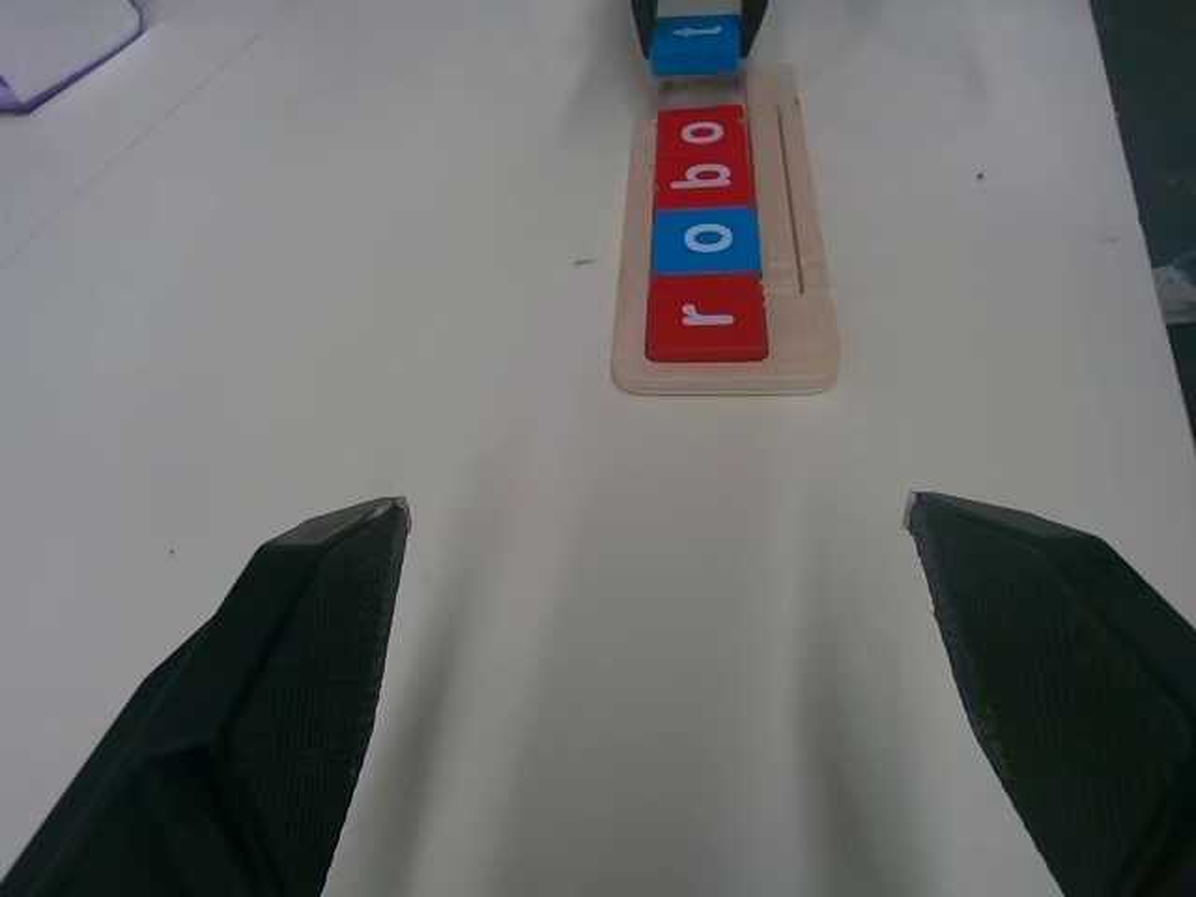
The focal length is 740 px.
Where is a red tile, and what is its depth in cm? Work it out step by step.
Position in the image: (703, 316)
Opposite edges: (649, 318), (765, 318)
Span in the image = 765 - 649 = 116 px
True span ~ 3.0 cm
Distance from the camera = focal length * true span / span in the image = 740 * 3.0 / 116 = 19.1 cm
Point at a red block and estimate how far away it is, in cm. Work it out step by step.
Position in the image: (716, 129)
Opposite edges: (658, 132), (746, 130)
Span in the image = sqrt((746 - 658)**2 + (132 - 130)**2) = 88 px
True span ~ 2.9 cm
Distance from the camera = focal length * true span / span in the image = 740 * 2.9 / 88 = 24.4 cm
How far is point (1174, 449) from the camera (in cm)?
16.5
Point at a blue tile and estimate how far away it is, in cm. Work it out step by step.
Position in the image: (696, 242)
Opposite edges: (652, 242), (758, 239)
Span in the image = sqrt((758 - 652)**2 + (242 - 239)**2) = 106 px
True span ~ 3.1 cm
Distance from the camera = focal length * true span / span in the image = 740 * 3.1 / 106 = 21.6 cm
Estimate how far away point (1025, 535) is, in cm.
7.7
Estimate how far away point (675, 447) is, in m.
0.181
